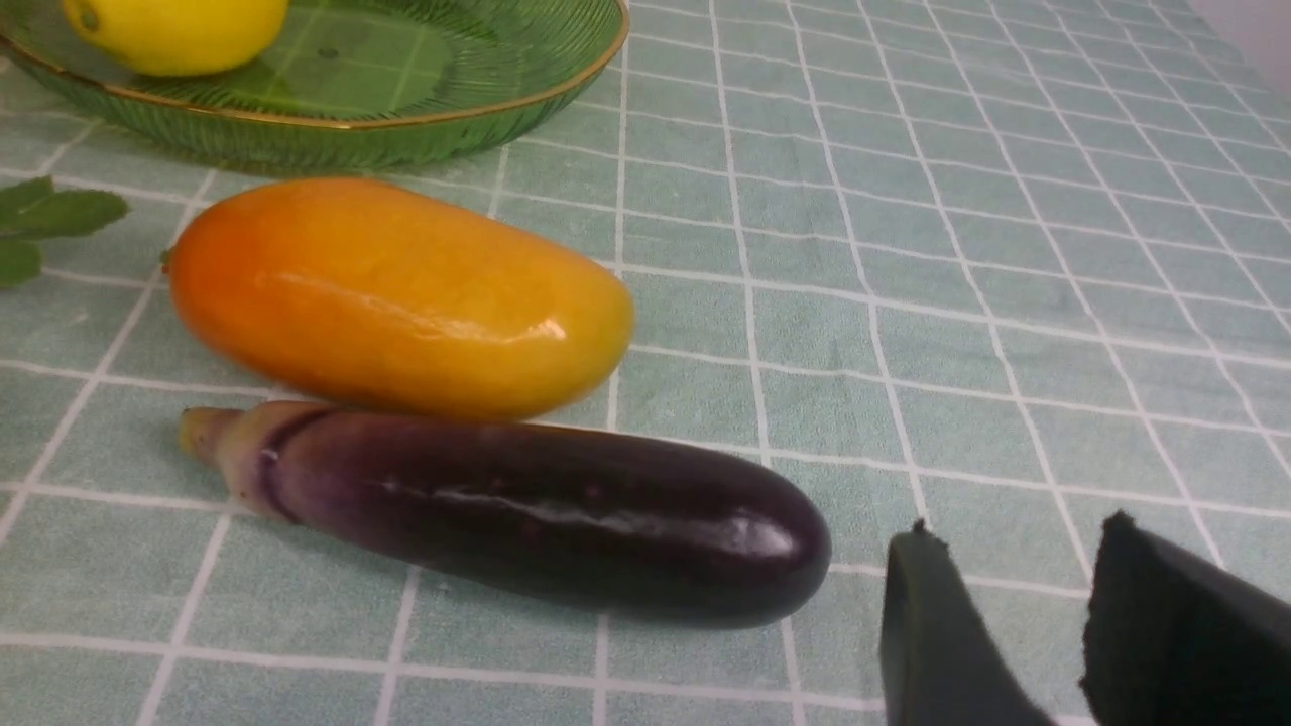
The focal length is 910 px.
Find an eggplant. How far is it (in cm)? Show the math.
Position in the image: (524, 514)
Edges: (257, 457), (829, 561)
Span in the image = sqrt((829 - 257)^2 + (561 - 457)^2) = 581 px
Physical span ≈ 13.4 cm
Distance = focal length * physical span / span in the image = 910 * 13.4 / 581 = 21.0 cm
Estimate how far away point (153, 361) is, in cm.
26.0
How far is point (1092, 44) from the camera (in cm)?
57.0
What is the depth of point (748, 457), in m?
0.275
